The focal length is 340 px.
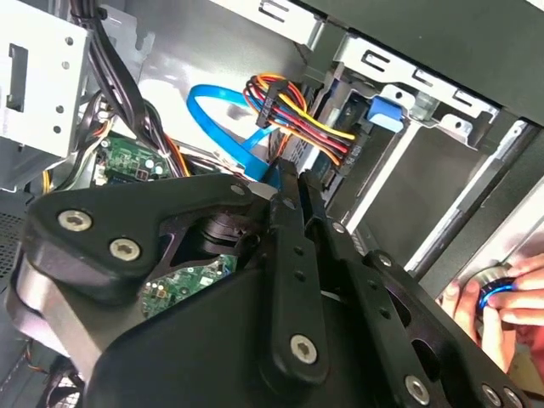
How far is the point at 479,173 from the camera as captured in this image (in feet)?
0.563

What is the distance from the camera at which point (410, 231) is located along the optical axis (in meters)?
0.238

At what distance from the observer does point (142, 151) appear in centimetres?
31.8

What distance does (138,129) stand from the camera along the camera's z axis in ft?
0.778

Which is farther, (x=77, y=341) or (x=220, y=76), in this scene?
(x=220, y=76)

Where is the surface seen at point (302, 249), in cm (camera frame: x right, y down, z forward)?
(0.9, 1.3, 9.2)

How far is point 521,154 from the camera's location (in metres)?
0.161

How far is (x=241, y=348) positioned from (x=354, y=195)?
141 millimetres

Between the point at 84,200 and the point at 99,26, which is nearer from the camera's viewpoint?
the point at 84,200

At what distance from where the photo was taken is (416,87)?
14.9 cm

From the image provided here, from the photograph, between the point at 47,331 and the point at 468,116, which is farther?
the point at 468,116

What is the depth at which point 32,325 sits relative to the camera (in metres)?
0.073

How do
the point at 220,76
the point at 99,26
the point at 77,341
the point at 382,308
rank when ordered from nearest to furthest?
the point at 77,341 < the point at 382,308 < the point at 99,26 < the point at 220,76

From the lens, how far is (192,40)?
288 mm

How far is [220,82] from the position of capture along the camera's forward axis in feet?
1.007

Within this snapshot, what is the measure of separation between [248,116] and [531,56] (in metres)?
0.226

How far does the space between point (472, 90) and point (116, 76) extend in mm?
178

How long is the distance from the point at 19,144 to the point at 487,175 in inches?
9.93

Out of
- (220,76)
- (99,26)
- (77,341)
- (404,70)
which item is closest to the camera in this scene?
(77,341)

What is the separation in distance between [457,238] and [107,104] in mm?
269

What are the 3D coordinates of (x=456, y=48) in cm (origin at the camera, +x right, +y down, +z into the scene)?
(7.7, -6.4, 13.8)

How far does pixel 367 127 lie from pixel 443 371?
0.119 m

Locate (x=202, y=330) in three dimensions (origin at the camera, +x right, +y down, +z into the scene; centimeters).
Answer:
(-1.3, 2.5, 6.5)
